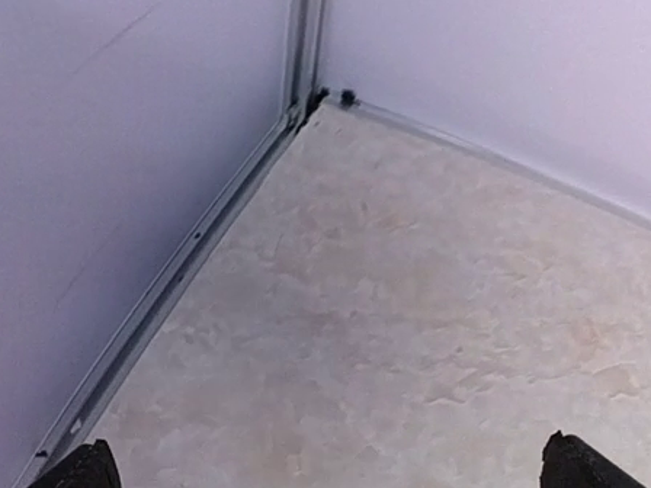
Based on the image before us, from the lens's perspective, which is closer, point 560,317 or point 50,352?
point 50,352

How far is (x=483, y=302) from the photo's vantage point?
1.256 feet

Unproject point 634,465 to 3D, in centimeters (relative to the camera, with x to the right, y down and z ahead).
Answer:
(22.4, 16.3, 30.3)

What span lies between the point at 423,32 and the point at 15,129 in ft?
1.249

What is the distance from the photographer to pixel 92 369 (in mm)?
347

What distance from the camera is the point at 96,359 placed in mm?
353

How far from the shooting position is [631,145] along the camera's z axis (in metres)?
0.447

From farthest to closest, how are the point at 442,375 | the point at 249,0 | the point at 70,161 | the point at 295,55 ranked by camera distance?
the point at 295,55, the point at 249,0, the point at 442,375, the point at 70,161

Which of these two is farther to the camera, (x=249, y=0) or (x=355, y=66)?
(x=355, y=66)

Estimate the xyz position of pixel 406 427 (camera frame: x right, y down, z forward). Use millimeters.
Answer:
(52, 119, 315)

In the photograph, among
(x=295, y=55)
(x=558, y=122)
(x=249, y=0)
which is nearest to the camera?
(x=249, y=0)

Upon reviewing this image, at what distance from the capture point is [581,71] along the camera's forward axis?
0.417 metres

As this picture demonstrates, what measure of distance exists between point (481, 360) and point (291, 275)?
6.02 inches

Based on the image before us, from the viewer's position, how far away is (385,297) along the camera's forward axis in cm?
37.8

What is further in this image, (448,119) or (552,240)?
(448,119)

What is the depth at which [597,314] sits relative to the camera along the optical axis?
15.19 inches

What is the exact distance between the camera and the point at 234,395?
12.41 inches

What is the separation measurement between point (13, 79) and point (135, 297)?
22.2cm

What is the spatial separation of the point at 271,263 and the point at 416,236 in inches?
4.80

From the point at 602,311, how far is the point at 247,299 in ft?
0.950

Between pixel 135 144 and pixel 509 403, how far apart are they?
30.6 cm

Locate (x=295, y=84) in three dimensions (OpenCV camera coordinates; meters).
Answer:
(-0.032, -0.169, 0.529)

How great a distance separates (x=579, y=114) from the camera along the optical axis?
0.449 metres
